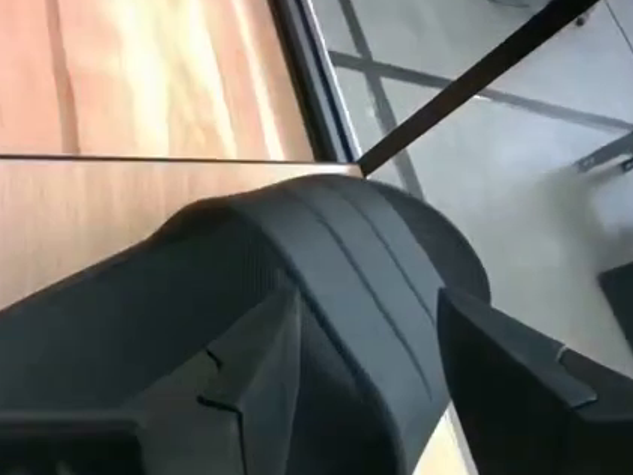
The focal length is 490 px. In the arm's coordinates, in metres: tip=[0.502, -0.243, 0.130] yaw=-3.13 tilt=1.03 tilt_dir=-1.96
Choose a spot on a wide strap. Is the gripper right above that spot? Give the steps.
Wide strap: pixel (373, 329)
Where the gripper would land: (184, 403)
Error right in the image ≈ 0.020 m
Error up in the image ≈ 0.007 m
Image right, in the arm's axes = (cos(yaw), sin(yaw)) = (cos(-3.13), sin(-3.13)) = (-1.000, -0.012)
Image up, in the arm's axes = (-sin(yaw), cos(yaw)) = (0.012, -1.000)
Move = error right × image right + error up × image up = 0.020 × (-1.000, -0.012) + 0.007 × (0.012, -1.000) = (-0.020, -0.007) m
Goal = tip + move = (0.502, -0.243) + (-0.020, -0.007) = (0.482, -0.250) m
Length of the move = √((-0.020)² + (-0.007)²) = 0.021 m
Lined up (within 0.02 m)? 0.021 ≥ 0.02, so no
